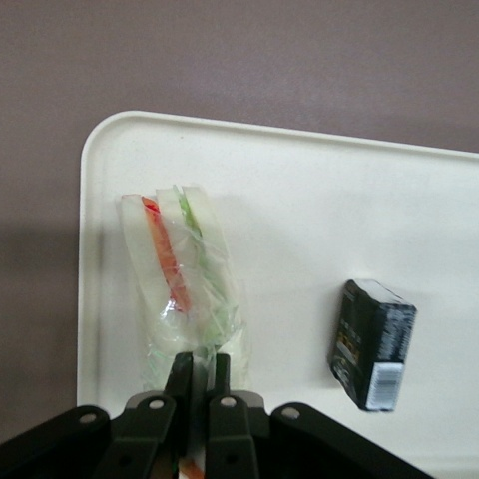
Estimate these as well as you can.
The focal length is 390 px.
- the small black box size along longest axis: 83 mm
- the small black box depth: 244 mm
- viewer distance to the sandwich: 183 mm
- grip width for the small black box: 54 mm
- the cream tray observed depth: 268 mm
